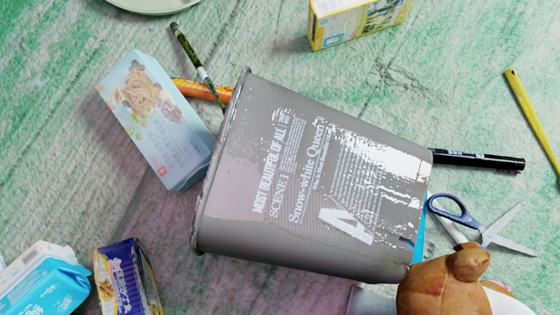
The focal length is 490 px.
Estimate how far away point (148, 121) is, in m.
0.591
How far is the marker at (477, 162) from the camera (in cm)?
64.9
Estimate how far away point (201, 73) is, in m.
0.636
